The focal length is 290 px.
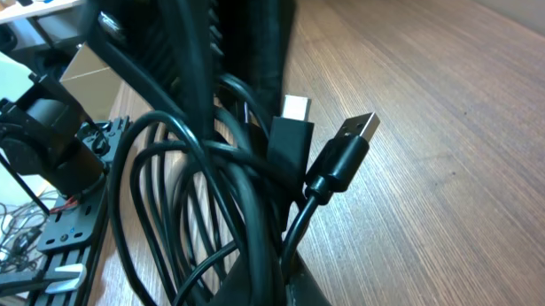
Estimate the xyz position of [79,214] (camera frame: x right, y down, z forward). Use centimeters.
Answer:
(-24.1, 7.7, 35.6)

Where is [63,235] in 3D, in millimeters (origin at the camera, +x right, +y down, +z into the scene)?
(-248, 98, 338)

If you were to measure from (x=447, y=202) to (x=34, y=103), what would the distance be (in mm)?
457

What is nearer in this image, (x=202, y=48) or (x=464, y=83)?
(x=202, y=48)

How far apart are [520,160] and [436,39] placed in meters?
0.30

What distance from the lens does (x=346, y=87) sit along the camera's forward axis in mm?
479

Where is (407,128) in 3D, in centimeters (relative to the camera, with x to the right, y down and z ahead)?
(18.7, -3.4, 39.8)

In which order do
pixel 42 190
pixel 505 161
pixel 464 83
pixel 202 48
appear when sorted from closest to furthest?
pixel 202 48 → pixel 505 161 → pixel 42 190 → pixel 464 83

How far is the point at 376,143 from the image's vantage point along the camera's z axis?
0.39 m

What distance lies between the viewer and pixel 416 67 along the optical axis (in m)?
0.48

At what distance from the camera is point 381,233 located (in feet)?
1.00

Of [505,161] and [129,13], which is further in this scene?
[505,161]

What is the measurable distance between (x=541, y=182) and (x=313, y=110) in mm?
290

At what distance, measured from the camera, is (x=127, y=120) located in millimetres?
501

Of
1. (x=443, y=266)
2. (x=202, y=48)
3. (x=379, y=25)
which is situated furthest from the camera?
(x=379, y=25)

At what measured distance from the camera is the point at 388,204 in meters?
0.33

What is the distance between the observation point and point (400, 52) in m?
0.52

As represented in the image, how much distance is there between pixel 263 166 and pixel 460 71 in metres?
0.50

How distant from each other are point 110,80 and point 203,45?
4.727 ft

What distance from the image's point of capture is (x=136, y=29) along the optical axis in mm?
115

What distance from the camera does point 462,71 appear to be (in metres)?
0.46

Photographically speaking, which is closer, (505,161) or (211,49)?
(211,49)

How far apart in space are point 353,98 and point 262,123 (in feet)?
1.24
